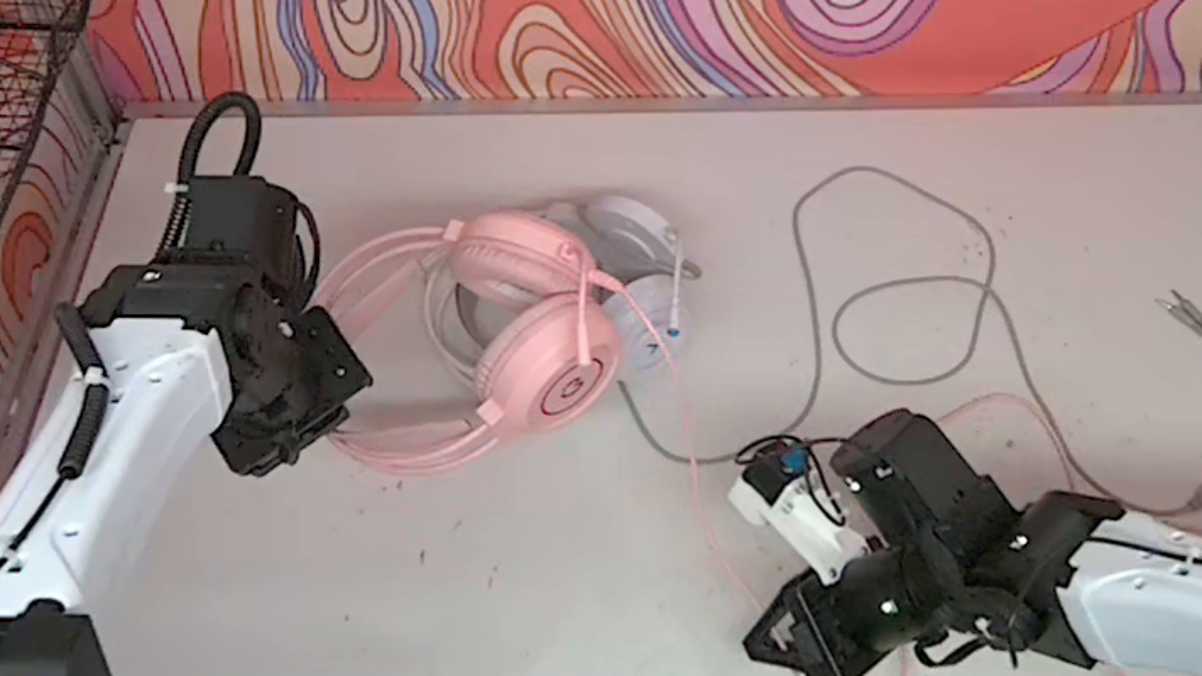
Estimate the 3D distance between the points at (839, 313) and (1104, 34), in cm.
42.9
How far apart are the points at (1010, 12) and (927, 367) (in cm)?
39.2
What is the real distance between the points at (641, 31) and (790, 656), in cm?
64.0
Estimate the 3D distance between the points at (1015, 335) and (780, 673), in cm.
36.9
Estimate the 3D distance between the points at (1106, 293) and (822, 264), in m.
0.250
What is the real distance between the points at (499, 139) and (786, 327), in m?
0.381
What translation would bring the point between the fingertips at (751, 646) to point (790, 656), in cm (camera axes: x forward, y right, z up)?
-3.3, 2.2, 0.5
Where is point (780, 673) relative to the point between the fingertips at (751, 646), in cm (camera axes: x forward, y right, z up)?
4.2, 2.4, -3.3
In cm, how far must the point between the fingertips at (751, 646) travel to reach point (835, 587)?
10.7
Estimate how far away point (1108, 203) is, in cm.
117.5
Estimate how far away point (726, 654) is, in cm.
88.7
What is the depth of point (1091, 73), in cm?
128.2
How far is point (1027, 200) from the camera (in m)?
1.177
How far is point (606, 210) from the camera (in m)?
1.065
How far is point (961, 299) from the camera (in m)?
1.090
